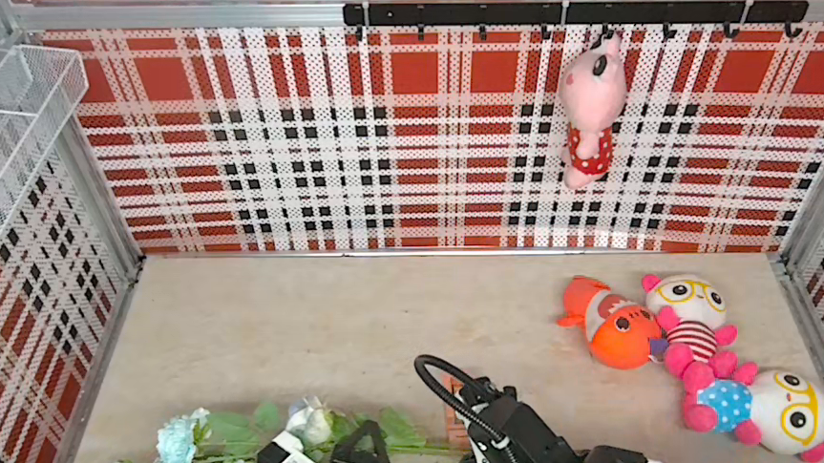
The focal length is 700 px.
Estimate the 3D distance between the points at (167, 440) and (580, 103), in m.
0.67
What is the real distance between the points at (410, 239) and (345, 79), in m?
0.34
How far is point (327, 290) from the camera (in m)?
1.20
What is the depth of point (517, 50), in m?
0.99
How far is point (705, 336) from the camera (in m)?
1.04
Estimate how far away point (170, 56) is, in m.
0.98
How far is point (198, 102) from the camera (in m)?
1.04
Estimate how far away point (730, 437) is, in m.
0.98
